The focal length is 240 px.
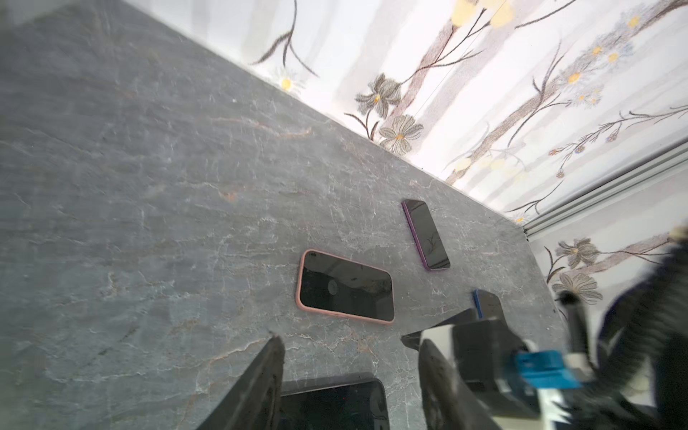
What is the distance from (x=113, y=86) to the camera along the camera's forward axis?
31.0 centimetres

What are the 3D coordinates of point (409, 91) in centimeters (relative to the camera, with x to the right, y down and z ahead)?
(12.6, -24.9, 52.7)

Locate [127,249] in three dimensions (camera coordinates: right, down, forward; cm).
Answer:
(-22.0, 3.4, 23.5)

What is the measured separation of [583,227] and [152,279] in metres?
1.017

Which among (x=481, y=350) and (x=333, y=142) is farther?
(x=333, y=142)

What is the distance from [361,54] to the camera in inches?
18.74

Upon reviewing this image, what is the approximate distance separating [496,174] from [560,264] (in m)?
0.343

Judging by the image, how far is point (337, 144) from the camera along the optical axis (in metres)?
0.494

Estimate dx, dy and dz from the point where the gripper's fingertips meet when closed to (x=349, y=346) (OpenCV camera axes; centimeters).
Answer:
(-0.2, 10.7, 20.8)

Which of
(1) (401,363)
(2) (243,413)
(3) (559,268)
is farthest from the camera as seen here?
(3) (559,268)

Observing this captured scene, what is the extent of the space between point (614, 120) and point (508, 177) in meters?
0.236

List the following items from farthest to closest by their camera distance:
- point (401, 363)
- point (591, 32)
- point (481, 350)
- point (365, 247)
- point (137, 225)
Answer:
point (591, 32) > point (365, 247) > point (401, 363) > point (137, 225) > point (481, 350)

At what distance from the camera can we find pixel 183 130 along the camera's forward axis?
329 millimetres

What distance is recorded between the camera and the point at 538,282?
0.658 m

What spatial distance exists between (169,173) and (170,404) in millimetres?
226

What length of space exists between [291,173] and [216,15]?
0.312m

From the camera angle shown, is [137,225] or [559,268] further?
[559,268]

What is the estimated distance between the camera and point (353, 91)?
0.528 metres

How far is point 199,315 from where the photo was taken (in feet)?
0.785

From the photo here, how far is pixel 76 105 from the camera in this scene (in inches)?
10.87

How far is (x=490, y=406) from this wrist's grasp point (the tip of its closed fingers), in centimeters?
6.9

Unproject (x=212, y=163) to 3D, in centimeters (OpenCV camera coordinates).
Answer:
(-19.1, -6.2, 32.8)

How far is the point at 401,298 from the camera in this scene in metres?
0.383

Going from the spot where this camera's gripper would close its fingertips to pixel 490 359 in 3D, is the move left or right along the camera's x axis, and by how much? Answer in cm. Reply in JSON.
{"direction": "right", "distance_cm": 6.5}

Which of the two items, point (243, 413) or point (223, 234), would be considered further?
point (223, 234)

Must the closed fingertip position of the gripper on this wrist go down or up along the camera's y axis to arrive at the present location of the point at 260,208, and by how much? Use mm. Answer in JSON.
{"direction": "up", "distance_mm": 57}

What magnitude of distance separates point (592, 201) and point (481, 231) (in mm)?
386
